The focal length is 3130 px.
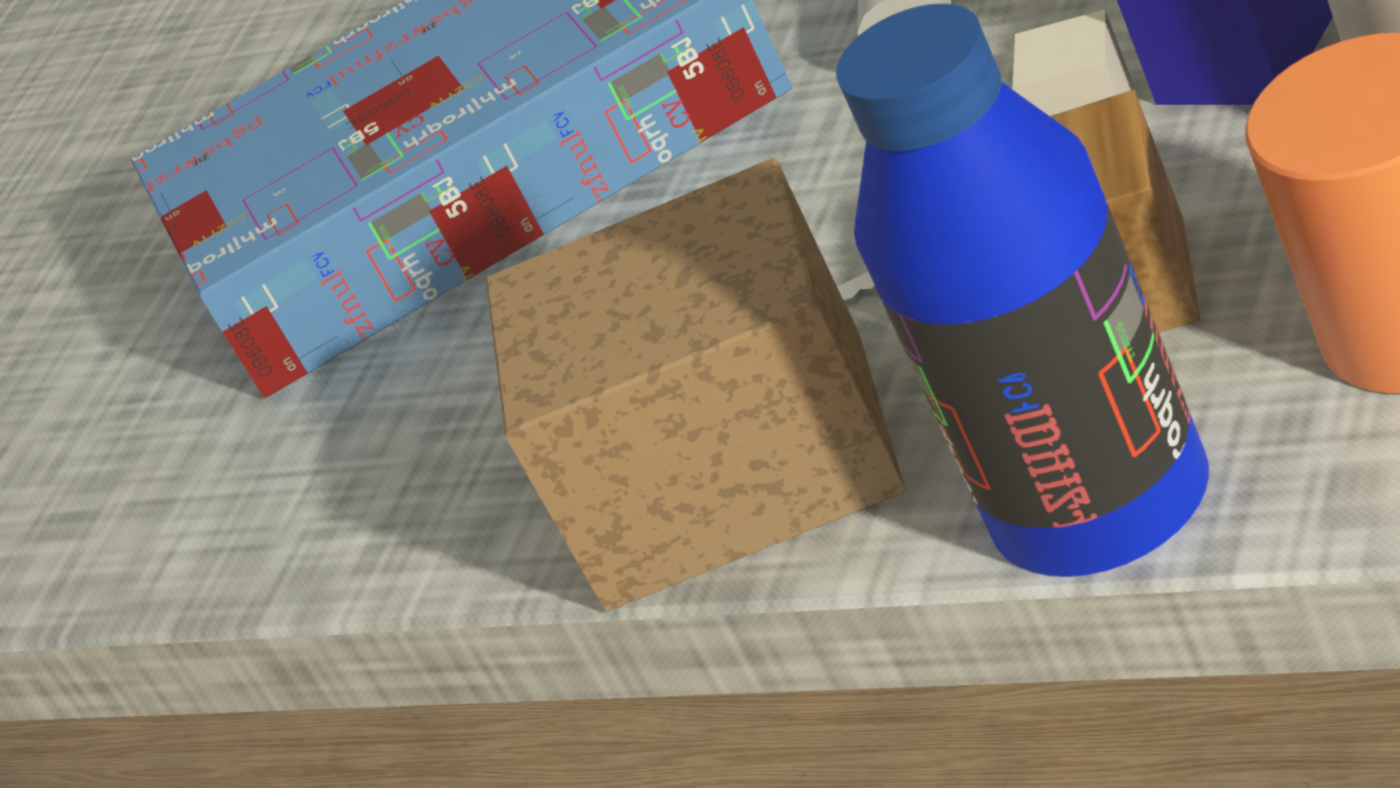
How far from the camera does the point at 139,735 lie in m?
2.040

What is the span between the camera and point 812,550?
2.321 feet

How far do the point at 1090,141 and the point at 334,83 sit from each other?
0.836 ft

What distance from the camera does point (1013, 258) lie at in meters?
0.615

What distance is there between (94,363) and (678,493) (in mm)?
256

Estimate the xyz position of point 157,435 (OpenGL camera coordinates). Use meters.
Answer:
(-0.147, -0.011, -0.850)

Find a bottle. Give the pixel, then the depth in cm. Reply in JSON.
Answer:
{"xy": [1016, 302], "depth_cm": 62.1}

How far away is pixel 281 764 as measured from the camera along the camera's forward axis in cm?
196.1

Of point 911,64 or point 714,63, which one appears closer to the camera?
point 911,64

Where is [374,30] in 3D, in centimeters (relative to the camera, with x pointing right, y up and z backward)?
(-9.3, 10.4, -89.3)

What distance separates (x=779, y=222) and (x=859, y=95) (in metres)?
0.100

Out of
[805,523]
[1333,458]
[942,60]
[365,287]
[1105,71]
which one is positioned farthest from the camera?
[365,287]

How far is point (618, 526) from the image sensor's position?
27.73 inches

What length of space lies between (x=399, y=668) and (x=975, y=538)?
15.4 cm

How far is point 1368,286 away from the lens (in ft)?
2.137

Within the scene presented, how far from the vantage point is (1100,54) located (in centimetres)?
76.8

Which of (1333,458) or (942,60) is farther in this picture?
(1333,458)

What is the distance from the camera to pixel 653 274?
27.93 inches
